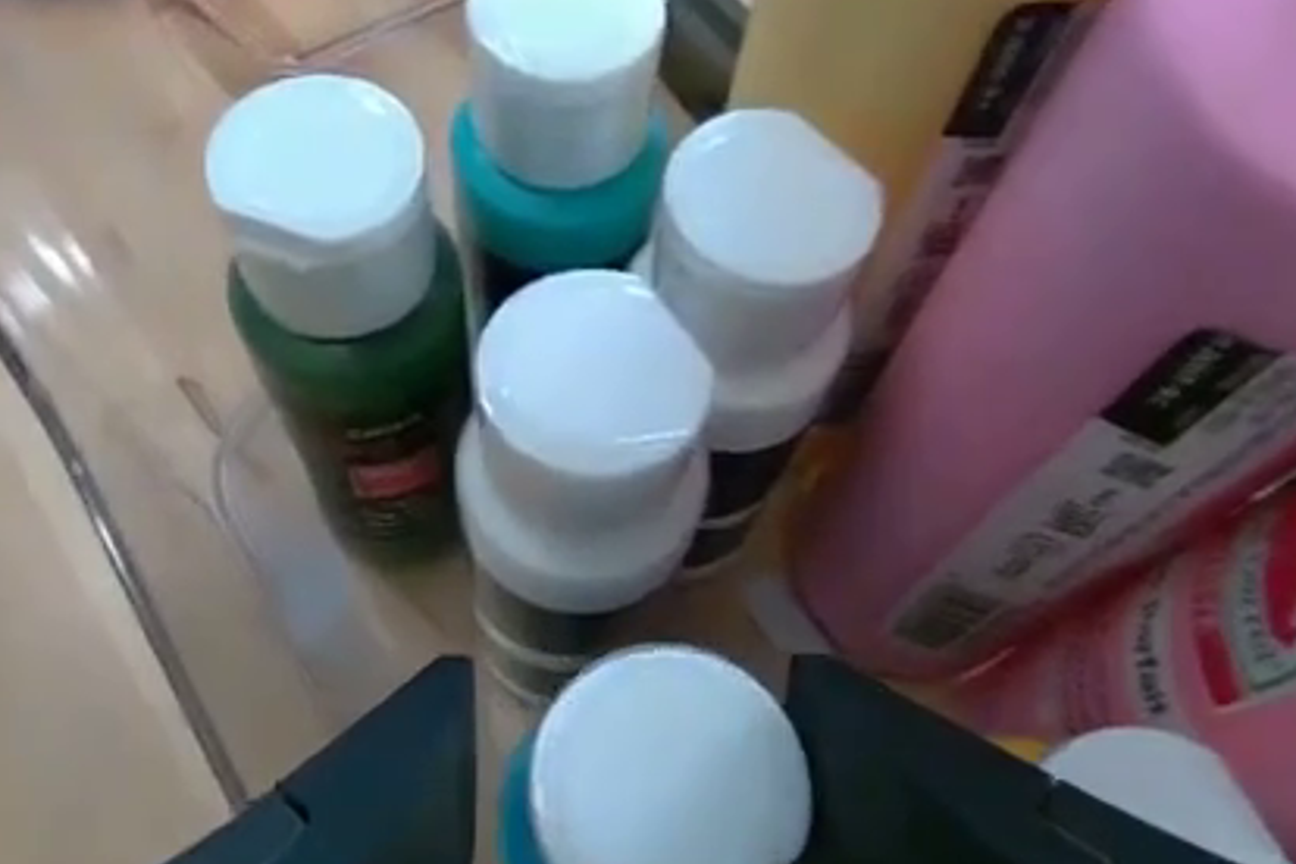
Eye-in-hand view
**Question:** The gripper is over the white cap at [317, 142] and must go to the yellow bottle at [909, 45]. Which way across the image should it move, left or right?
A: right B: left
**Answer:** A

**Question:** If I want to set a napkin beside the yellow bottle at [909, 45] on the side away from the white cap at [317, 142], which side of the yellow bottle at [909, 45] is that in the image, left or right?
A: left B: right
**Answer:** B

